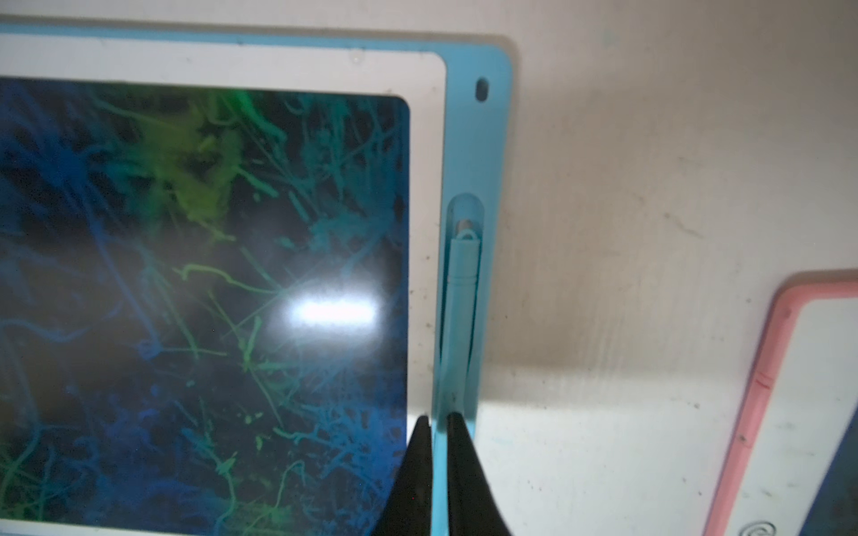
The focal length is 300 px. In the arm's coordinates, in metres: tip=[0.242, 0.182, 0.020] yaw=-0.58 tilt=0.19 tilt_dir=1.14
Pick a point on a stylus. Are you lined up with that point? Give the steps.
Stylus: at (460, 320)
Spot straight below the gripper: (433, 412)
Offset right in the image ≈ 0.009 m
Offset up in the image ≈ 0.034 m
Image right, in the arm's axes = (cos(yaw), sin(yaw)) = (cos(-0.58), sin(-0.58)) = (0.836, -0.548)
Image up, in the arm's axes = (-sin(yaw), cos(yaw)) = (0.548, 0.836)
Move = offset right * image right + offset up * image up = 0.009 * (0.836, -0.548) + 0.034 * (0.548, 0.836) = (0.026, 0.023) m
New position = tip + move = (0.242, 0.182) + (0.026, 0.023) = (0.268, 0.205) m
Length of the move = sqrt(0.026^2 + 0.023^2) = 0.035 m
Lined up (within 0.02 m)? 0.035 >= 0.02, so no
